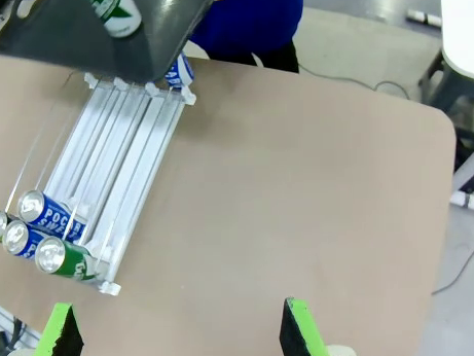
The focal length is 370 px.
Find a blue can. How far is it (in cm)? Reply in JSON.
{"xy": [40, 212], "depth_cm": 51.9}
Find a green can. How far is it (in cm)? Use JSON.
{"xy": [61, 258], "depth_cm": 48.2}
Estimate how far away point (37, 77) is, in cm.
82.4
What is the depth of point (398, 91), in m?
1.499
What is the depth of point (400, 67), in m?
1.532
